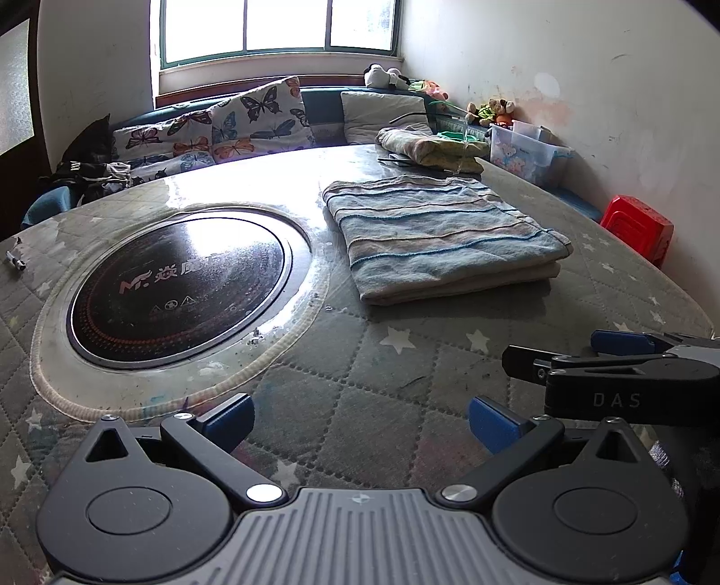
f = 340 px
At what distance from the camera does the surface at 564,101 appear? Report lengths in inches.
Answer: 54.5
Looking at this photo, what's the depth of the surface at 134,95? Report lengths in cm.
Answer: 131.4
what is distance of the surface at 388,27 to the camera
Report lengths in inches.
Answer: 89.9
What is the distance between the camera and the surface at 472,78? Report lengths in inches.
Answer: 75.2
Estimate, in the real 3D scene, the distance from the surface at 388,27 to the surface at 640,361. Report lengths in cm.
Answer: 348.7
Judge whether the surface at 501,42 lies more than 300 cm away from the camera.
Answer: No.
